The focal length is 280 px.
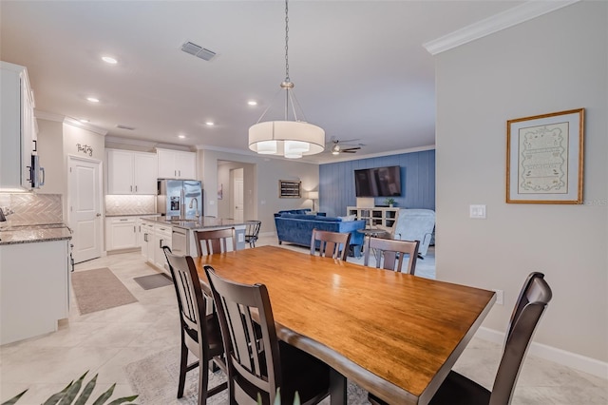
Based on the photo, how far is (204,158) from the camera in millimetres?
7344

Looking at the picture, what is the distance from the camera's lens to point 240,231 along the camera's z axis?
13.5ft

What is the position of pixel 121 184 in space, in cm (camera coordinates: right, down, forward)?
(-404, -39, 620)

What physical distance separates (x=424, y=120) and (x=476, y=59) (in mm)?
2787

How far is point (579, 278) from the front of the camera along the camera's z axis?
6.73 feet

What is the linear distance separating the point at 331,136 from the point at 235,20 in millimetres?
4110

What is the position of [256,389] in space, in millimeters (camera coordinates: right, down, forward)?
(-206, 819, 1230)

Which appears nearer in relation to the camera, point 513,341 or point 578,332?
point 513,341

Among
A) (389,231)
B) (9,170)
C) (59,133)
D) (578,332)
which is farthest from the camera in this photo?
(389,231)

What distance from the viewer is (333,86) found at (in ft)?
11.8

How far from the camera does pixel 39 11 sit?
2.20 meters

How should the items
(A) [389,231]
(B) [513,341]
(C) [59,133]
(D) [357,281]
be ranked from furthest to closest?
(A) [389,231] → (C) [59,133] → (D) [357,281] → (B) [513,341]

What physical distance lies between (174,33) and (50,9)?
2.88 feet

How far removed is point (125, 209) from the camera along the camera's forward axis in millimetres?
6574

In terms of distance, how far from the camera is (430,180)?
25.2ft

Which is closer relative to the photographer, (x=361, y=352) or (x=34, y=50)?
(x=361, y=352)

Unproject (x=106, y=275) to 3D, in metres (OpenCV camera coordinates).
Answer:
(-3.18, 1.17, 4.53)

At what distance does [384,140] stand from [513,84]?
15.1 ft

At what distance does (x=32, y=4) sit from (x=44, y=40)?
1.86ft

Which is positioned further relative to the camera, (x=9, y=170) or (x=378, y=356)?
(x=9, y=170)

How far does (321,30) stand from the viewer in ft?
7.93

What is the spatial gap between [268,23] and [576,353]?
11.4 ft

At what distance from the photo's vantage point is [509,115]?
2.31m
